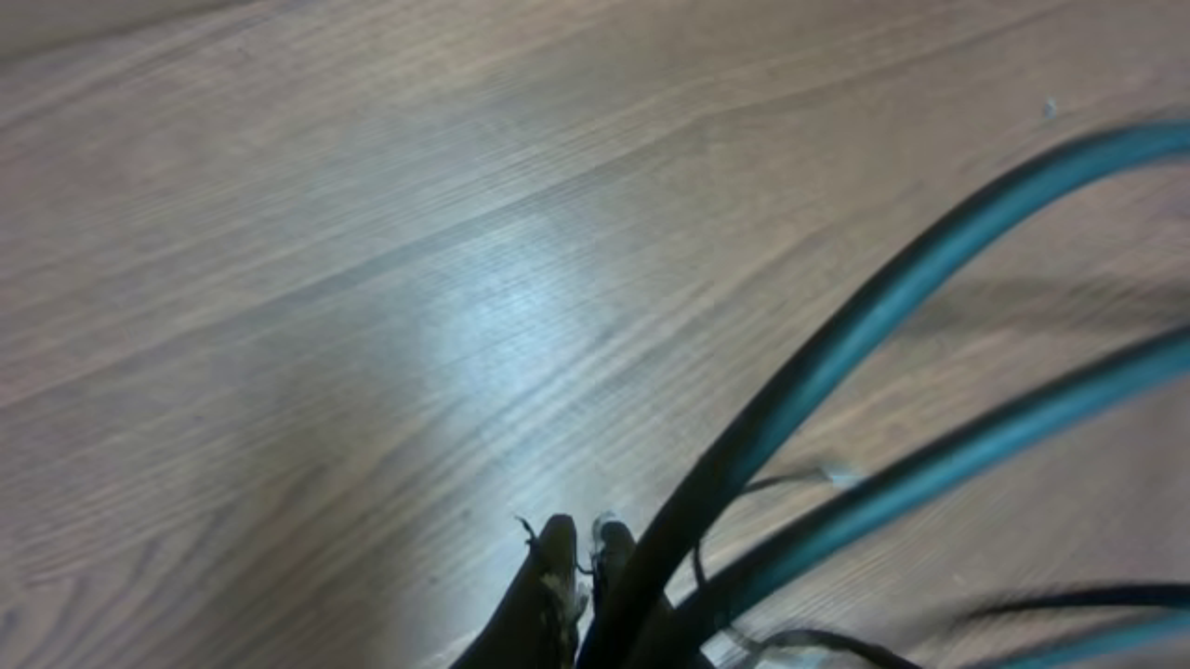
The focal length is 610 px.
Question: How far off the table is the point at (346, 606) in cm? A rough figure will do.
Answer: 0

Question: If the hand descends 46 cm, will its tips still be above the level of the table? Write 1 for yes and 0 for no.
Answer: 0.

